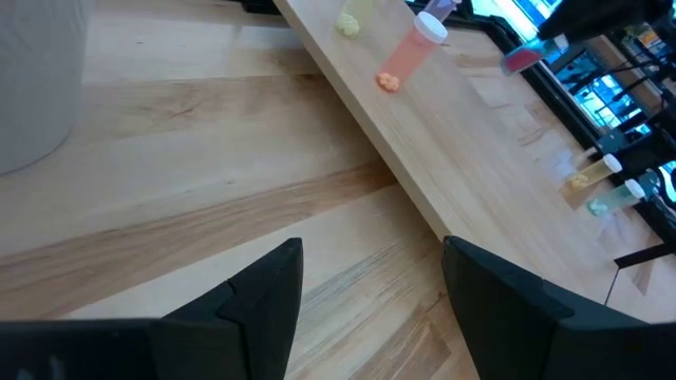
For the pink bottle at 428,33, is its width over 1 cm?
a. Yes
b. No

a. Yes

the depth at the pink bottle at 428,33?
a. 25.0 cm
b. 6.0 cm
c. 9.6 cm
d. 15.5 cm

a. 25.0 cm

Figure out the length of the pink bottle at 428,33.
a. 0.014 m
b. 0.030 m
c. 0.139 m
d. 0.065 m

d. 0.065 m

